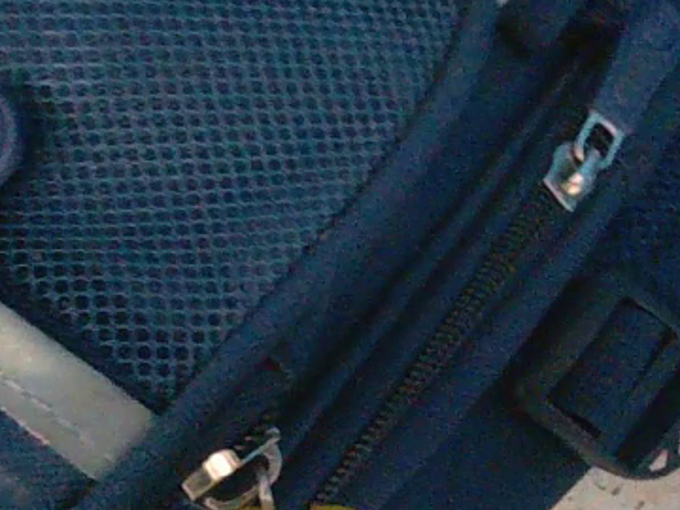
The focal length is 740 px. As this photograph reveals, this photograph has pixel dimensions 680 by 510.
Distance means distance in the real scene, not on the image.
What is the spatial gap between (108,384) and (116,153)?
0.106ft

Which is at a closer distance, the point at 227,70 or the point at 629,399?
the point at 227,70

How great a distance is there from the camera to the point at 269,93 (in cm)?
10.6

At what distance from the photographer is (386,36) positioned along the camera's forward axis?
11.2 centimetres

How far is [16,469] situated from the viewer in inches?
3.65

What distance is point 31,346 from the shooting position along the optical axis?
0.306 ft

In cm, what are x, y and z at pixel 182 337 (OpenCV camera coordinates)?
(-2.1, 1.1, 9.9)

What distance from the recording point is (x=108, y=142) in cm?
10.3

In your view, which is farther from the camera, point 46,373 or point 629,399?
point 629,399

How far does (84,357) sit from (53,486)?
0.67 inches

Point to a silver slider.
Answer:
(233, 465)

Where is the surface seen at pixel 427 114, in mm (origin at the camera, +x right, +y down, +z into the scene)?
(13, -20, 109)

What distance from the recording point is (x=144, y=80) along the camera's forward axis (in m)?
0.10

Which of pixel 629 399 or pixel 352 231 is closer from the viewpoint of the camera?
pixel 352 231

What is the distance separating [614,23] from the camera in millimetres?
149

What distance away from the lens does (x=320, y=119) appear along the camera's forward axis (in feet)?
0.35

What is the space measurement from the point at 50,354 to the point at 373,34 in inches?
2.57

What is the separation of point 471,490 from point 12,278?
10.3 cm
